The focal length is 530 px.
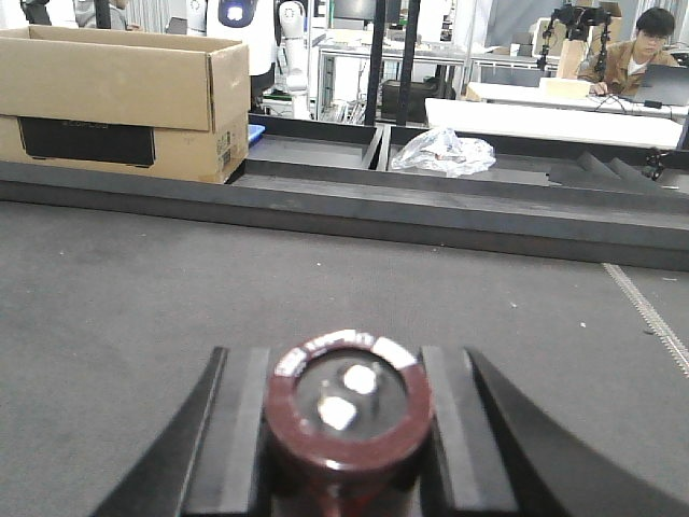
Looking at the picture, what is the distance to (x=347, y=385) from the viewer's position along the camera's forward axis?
3.59 inches

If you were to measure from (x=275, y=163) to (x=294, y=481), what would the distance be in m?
1.134

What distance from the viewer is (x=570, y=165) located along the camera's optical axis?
174.5cm

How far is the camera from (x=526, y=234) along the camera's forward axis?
90.7 cm

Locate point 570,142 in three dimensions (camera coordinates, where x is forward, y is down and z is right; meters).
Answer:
(1.776, -0.331, 0.742)

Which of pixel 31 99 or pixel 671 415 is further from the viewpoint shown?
pixel 31 99

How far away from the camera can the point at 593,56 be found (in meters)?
2.697

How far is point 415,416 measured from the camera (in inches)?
3.42

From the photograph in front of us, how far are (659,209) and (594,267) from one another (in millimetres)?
340

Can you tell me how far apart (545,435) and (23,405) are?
23.92 inches

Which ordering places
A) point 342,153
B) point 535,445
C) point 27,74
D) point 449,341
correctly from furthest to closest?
point 342,153
point 27,74
point 449,341
point 535,445

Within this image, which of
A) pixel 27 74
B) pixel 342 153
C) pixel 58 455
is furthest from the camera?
pixel 342 153

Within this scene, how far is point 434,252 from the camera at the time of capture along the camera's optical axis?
0.914 metres

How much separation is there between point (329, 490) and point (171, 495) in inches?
0.91

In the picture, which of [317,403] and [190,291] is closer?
[317,403]

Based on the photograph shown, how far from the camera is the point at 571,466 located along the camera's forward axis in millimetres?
72

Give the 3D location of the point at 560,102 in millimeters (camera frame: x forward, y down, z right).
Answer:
(2446, -637, 978)

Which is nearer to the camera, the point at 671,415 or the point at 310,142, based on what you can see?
the point at 671,415

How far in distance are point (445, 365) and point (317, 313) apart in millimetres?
638

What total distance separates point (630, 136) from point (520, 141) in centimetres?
45.1

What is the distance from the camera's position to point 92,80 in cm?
90.8

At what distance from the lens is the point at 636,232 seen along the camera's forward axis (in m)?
0.881

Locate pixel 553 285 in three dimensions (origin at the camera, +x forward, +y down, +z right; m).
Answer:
(0.836, 0.067, 0.325)
